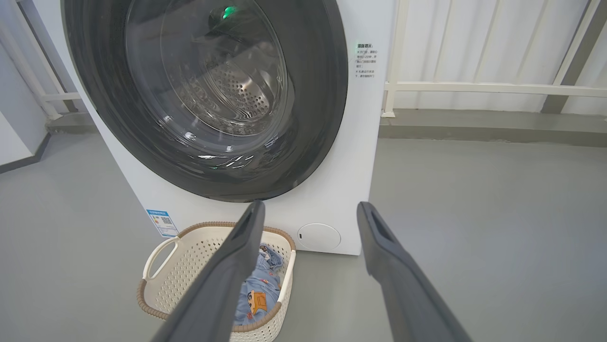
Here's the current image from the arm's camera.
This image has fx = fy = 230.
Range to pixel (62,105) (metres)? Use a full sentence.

In camera coordinates, pixel (62,105) has a depth of 1.376 m.

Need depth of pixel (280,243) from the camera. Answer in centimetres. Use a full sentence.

From where the picture was taken, pixel (280,243) is about 50.8 cm away.

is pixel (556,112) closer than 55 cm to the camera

no

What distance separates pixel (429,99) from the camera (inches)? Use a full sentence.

The estimated depth of pixel (429,99) from the camera is 44.6 in.

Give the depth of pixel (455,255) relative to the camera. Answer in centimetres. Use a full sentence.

The estimated depth of pixel (455,255) from the camera is 55.8 cm.

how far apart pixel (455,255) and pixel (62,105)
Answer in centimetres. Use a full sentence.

The distance separating pixel (455,255) and pixel (62,105) is roughly 215.2 cm.

